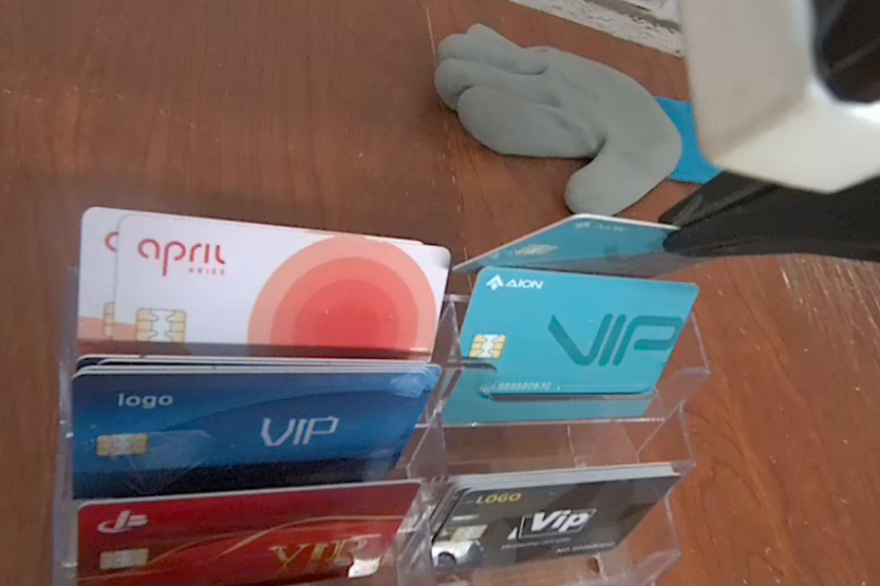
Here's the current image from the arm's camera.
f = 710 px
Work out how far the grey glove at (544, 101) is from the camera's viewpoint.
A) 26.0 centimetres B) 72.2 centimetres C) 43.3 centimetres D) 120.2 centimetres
C) 43.3 centimetres
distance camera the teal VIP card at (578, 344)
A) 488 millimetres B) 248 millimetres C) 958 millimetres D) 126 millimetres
B) 248 millimetres
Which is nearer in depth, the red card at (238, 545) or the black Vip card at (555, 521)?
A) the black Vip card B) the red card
B) the red card
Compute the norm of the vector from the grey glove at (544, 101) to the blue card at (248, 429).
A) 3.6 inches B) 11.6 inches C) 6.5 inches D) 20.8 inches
B) 11.6 inches
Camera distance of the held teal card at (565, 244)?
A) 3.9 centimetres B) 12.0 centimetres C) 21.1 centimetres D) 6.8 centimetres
C) 21.1 centimetres
